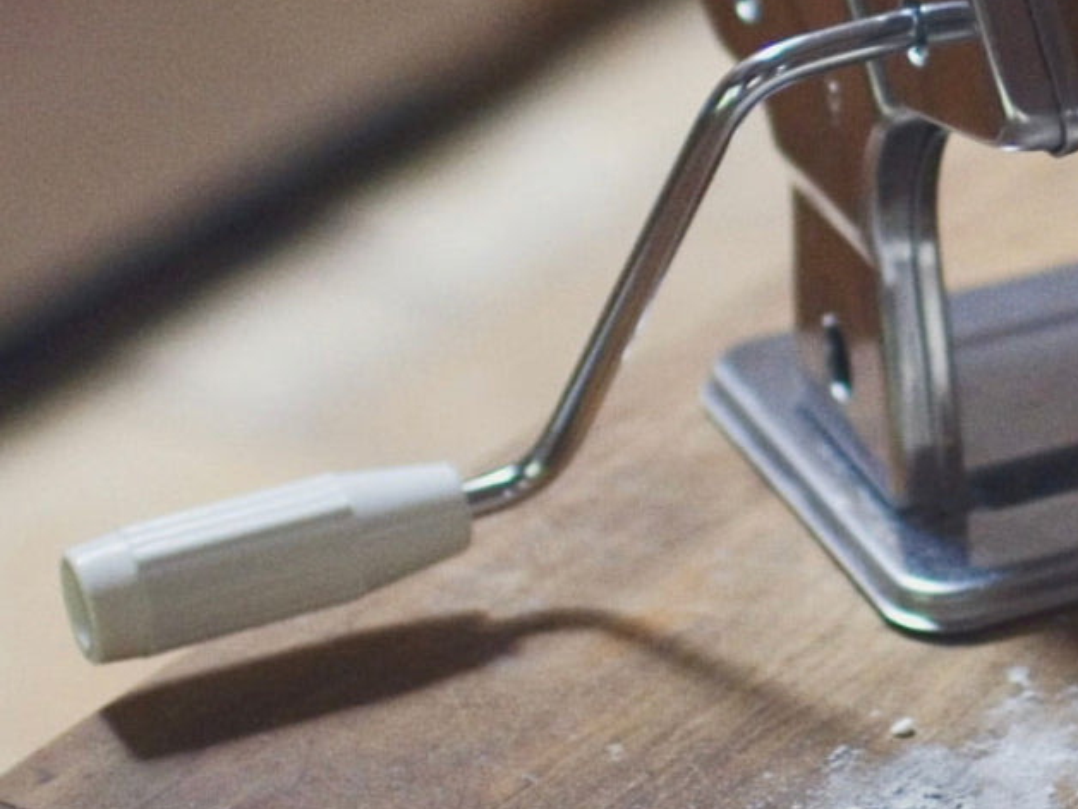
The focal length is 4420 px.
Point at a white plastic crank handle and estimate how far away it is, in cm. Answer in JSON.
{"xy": [435, 504], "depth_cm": 78.2}
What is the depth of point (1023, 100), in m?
0.705
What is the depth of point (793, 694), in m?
0.761
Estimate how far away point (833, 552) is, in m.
0.797
